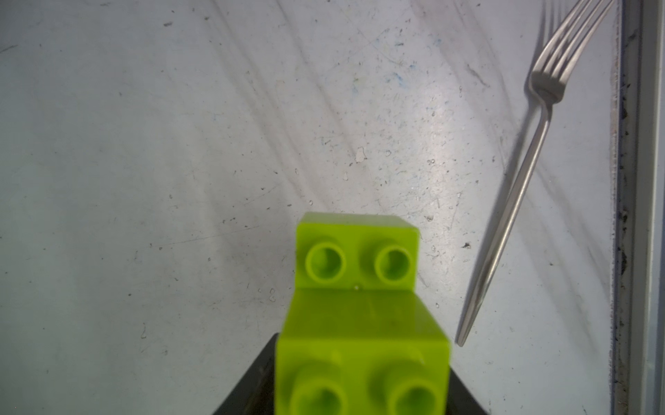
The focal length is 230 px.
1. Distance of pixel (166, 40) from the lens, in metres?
0.126
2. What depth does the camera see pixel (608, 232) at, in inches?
6.8
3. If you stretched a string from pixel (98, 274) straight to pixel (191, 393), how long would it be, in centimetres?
9.0
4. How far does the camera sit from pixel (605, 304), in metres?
0.180
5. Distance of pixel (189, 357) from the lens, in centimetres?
14.9
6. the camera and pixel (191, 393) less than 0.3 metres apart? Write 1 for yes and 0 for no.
1
